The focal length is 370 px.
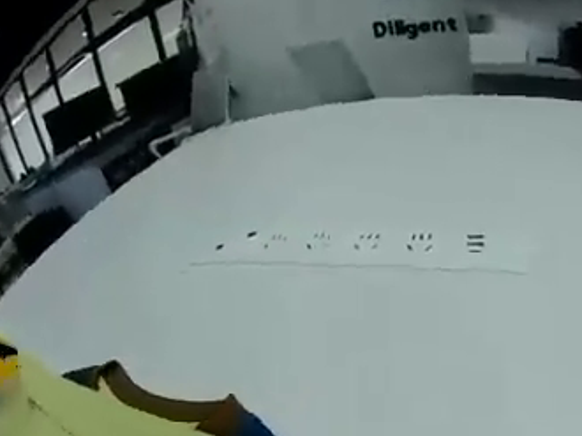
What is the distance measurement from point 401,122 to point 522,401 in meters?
0.527

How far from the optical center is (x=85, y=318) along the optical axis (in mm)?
328

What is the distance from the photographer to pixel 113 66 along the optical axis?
3562mm

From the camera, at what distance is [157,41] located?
3252mm

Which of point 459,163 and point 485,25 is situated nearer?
point 459,163

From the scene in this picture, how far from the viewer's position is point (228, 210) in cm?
43.5

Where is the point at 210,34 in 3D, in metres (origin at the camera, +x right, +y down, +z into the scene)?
(-0.581, -1.224, 2.227)

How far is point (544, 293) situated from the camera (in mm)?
188

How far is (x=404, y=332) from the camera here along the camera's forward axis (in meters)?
0.197

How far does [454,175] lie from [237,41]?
90.35 inches

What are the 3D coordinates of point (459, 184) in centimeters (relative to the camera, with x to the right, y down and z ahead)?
(16.3, -3.8, 34.2)

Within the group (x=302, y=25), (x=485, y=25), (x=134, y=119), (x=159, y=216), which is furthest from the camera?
(x=134, y=119)

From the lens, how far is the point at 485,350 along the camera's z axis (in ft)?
0.549

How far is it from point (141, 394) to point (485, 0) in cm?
247.5

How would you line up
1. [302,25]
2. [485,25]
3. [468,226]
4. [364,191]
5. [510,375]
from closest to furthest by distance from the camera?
[510,375], [468,226], [364,191], [485,25], [302,25]

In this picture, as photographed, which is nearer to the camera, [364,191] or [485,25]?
[364,191]

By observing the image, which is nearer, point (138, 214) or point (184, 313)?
point (184, 313)

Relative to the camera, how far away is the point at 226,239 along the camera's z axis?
0.370 metres

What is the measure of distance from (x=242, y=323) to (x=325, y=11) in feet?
7.944

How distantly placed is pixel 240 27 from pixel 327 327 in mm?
2458

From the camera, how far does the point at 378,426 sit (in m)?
0.150

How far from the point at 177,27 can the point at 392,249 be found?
363.7 cm

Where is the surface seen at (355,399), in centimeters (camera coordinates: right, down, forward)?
(3.0, 9.0, 16.7)
